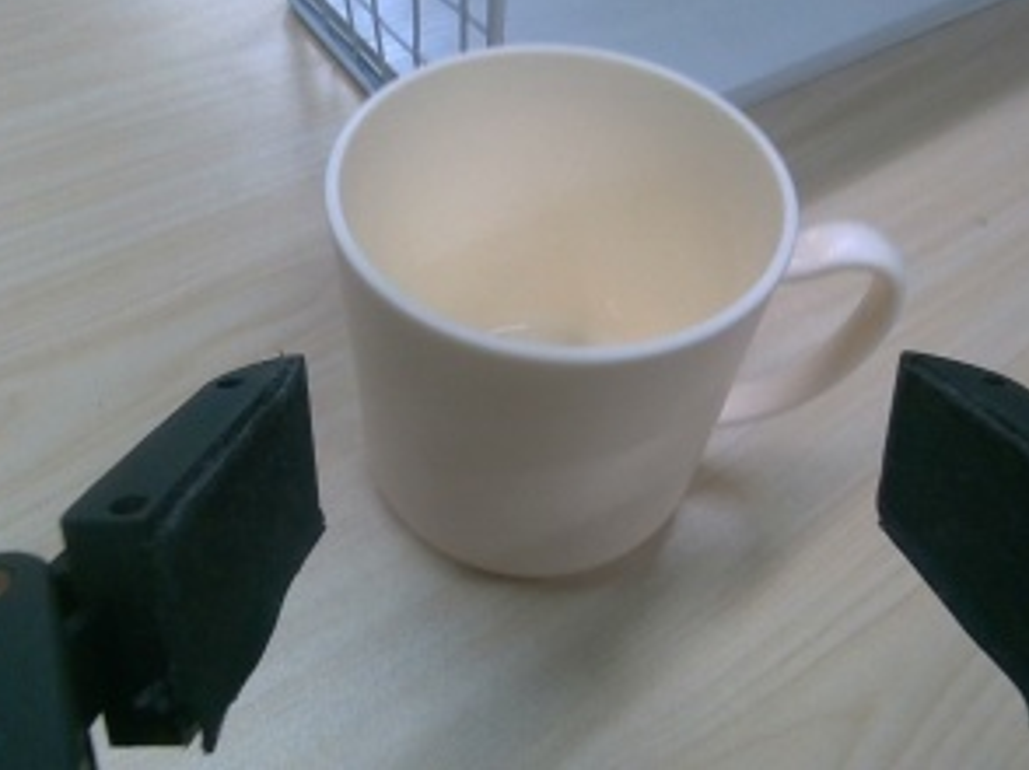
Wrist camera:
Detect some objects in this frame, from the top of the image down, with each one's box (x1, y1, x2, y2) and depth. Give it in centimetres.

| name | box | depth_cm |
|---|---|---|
| white mug | [326, 46, 903, 578] | 19.9 |
| black plastic part | [60, 357, 322, 752] | 8.0 |

